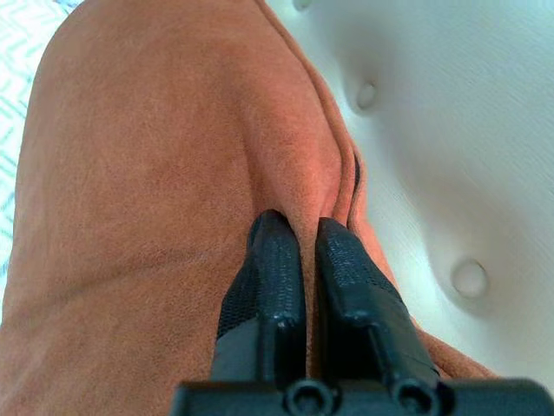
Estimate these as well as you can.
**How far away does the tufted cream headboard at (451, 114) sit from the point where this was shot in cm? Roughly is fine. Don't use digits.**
twenty-two centimetres

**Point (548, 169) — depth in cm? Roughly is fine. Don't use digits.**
eighteen centimetres

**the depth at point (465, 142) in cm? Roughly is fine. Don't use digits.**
twenty-one centimetres

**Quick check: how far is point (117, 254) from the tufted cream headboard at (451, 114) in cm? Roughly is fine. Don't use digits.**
twenty centimetres

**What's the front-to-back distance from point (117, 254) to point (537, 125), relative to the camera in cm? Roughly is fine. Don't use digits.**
six centimetres

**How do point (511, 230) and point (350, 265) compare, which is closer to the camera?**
point (350, 265)

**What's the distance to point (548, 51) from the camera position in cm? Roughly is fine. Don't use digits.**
eighteen centimetres

